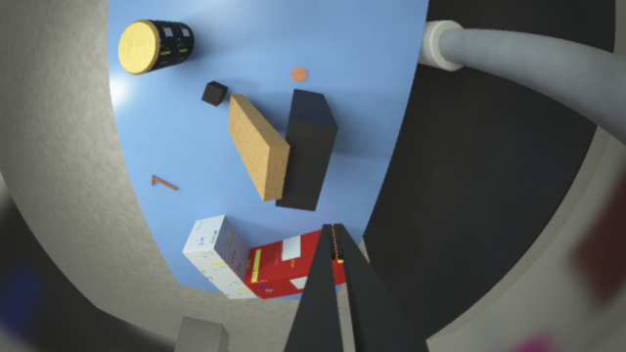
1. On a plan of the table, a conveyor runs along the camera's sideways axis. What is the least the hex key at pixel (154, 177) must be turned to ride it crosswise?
55°
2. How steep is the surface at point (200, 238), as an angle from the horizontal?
90°
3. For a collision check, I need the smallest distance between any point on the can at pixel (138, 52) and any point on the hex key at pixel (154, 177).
244 mm
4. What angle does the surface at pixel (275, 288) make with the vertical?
90°
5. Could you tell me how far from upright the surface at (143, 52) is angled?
90°
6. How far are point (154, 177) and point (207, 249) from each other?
199 mm
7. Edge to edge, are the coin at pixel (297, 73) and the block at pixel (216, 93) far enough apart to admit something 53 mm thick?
Yes
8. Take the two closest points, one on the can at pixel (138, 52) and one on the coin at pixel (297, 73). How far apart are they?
168 mm
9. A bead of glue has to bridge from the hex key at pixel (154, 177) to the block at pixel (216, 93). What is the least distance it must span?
219 mm
